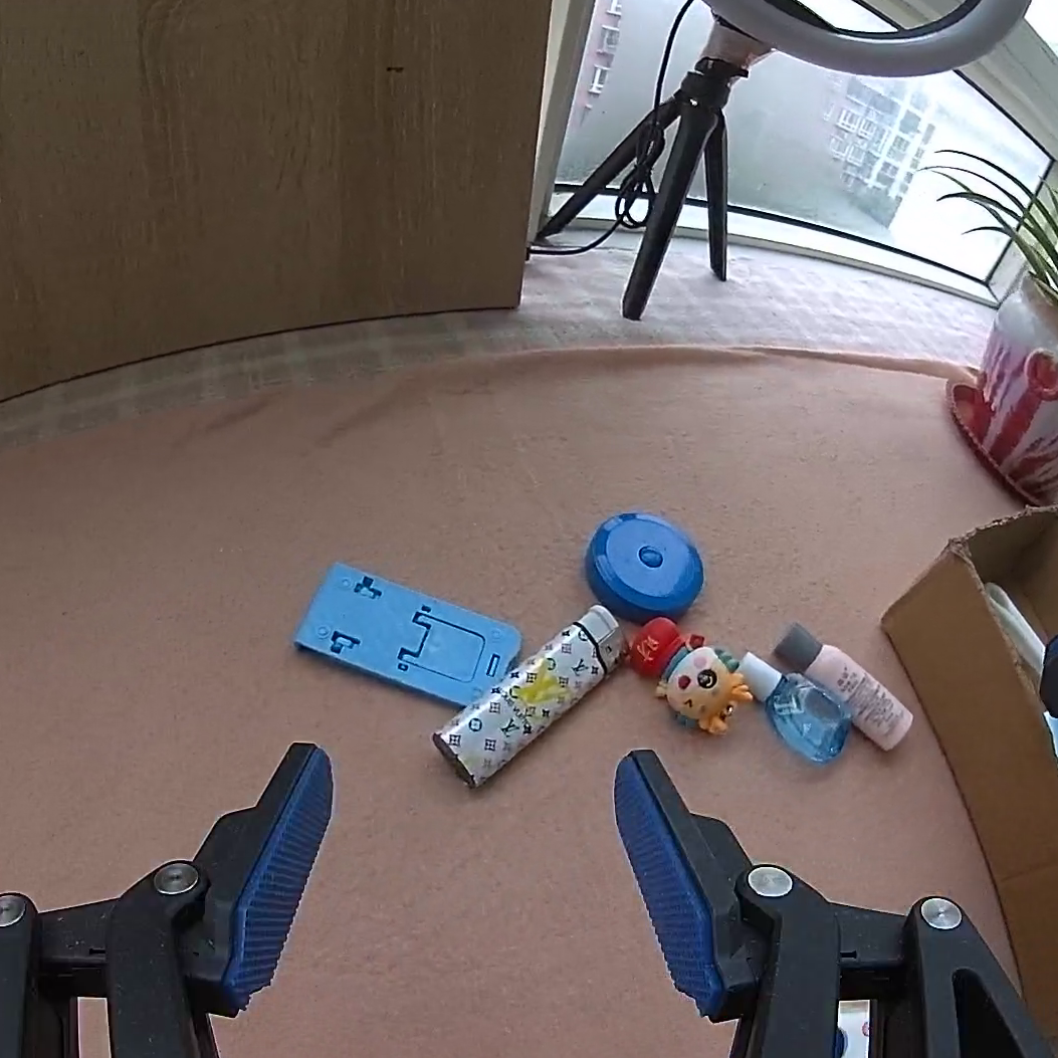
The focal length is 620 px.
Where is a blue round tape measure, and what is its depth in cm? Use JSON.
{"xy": [645, 567], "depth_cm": 24.3}
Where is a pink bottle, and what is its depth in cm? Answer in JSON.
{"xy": [857, 692], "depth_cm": 22.0}
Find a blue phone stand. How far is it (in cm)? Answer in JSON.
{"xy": [405, 647], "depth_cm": 21.9}
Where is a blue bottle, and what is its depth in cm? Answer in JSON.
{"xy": [802, 717], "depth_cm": 21.4}
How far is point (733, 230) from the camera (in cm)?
48.7
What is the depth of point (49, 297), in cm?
24.6
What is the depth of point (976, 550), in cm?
23.2
